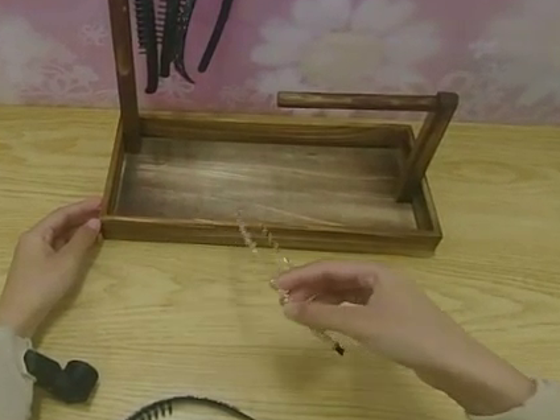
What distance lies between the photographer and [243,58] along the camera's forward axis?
2.072ft

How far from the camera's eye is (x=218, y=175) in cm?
64.0

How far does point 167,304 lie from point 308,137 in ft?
0.79

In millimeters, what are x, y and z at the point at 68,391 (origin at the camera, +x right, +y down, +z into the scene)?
(-155, 147, 468)

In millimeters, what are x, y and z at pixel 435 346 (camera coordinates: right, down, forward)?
(88, 87, 405)

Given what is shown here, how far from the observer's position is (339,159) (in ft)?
2.22

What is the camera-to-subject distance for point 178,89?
26.42 inches

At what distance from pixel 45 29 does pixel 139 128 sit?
0.15 metres

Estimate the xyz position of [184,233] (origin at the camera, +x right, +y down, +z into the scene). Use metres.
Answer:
(-0.086, 0.023, 0.573)

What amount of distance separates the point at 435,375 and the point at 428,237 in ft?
0.71

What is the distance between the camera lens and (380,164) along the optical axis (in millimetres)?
682

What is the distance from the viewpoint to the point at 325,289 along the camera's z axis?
1.476ft

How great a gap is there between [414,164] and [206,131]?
0.690ft

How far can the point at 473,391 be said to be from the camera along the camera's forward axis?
40.4 centimetres

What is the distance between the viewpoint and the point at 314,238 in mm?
581

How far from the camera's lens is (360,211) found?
0.63 meters
